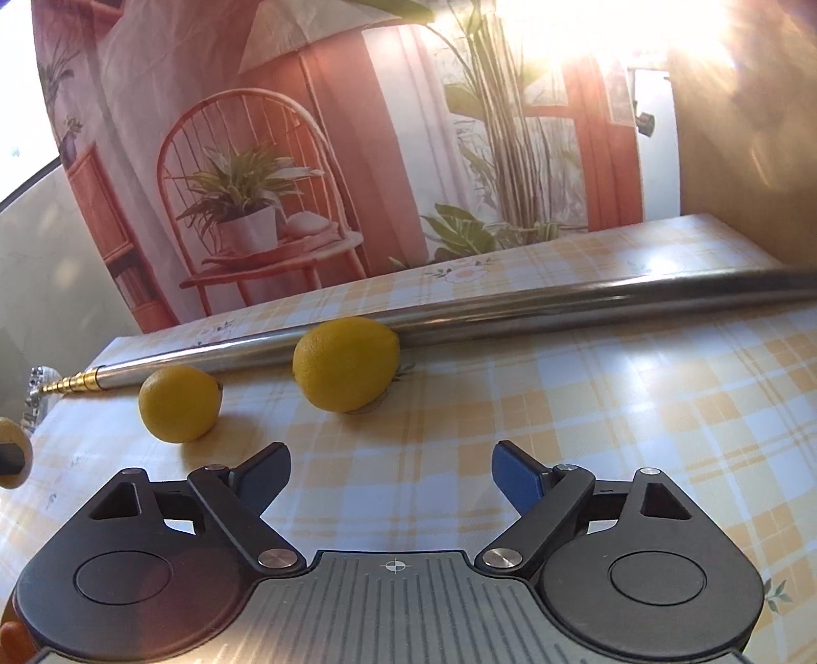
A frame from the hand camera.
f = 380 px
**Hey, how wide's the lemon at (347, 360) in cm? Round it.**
In reality, the lemon at (347, 360) is 6 cm wide.

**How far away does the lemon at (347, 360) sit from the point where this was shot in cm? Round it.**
The camera depth at the lemon at (347, 360) is 20 cm.

